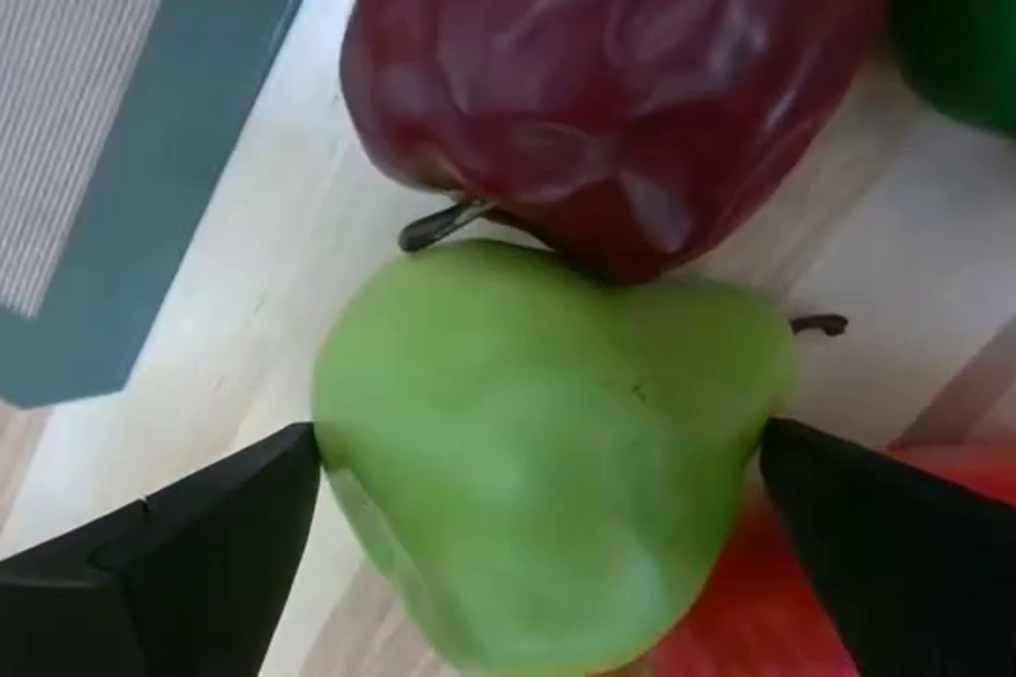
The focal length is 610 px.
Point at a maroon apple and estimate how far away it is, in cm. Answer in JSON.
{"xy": [614, 113], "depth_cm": 6.9}
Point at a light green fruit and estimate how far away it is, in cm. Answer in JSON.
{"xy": [555, 452], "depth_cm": 8.3}
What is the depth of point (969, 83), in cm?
9.3
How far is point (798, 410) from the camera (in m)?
0.138
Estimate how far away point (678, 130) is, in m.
0.071
